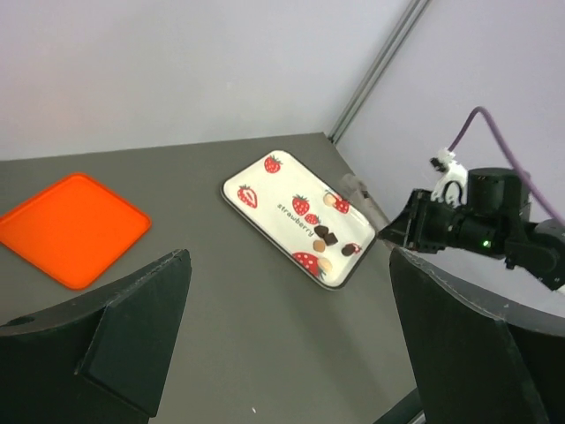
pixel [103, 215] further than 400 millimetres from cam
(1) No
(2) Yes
(2)
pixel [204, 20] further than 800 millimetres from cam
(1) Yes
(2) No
(2)
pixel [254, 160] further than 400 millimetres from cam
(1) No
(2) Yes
(2)
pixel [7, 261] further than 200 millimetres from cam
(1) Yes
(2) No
(1)
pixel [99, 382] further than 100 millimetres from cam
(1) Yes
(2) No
(2)
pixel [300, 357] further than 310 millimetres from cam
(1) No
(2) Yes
(2)
